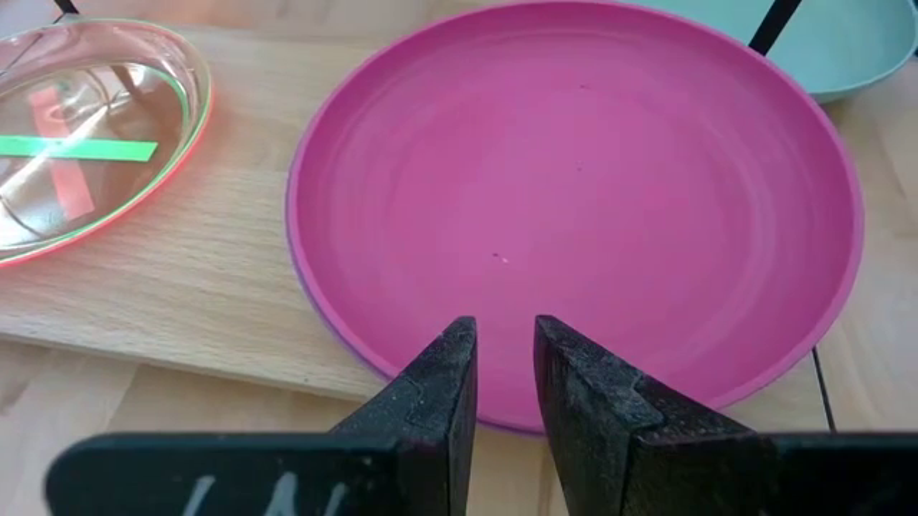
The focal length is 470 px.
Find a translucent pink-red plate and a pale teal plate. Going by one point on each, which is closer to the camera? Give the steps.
Translucent pink-red plate: pixel (568, 164), depth ≈ 19.7 cm
Pale teal plate: pixel (846, 40), depth ≈ 30.1 cm
Depths: 19.7 < 30.1
Closer to the camera: translucent pink-red plate
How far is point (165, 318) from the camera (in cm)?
18.1
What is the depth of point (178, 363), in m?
0.174
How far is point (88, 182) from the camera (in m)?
0.216
